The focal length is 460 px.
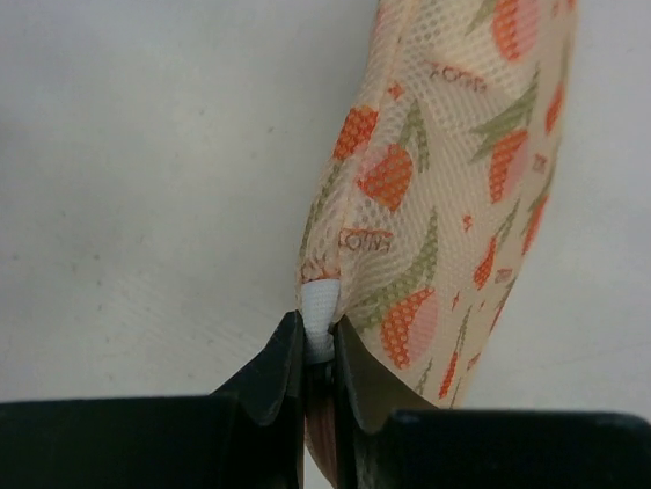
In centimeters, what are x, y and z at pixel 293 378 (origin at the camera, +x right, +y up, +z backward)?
(-0.7, -2.8, -9.5)

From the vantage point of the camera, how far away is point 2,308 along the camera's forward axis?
0.27m

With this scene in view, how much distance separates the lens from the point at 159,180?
276mm

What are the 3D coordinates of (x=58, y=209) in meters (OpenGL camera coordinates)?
(-0.162, 0.021, -0.273)

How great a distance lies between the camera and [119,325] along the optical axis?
0.28m

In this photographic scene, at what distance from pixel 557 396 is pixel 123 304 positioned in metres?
0.28

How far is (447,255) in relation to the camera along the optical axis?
0.18 m

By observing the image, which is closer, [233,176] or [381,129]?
[381,129]

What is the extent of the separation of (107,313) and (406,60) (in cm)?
22.7

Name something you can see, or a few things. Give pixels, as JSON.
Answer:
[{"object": "laundry bag", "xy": [452, 170]}]

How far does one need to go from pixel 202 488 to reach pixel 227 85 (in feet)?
0.90

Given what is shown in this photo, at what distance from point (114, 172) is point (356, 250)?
19.5 centimetres

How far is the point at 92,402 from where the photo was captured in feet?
0.11

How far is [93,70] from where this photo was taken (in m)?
0.27

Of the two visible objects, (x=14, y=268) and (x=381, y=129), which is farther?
(x=14, y=268)

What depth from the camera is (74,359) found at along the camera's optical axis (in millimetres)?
276

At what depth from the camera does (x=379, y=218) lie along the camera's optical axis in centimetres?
15.3
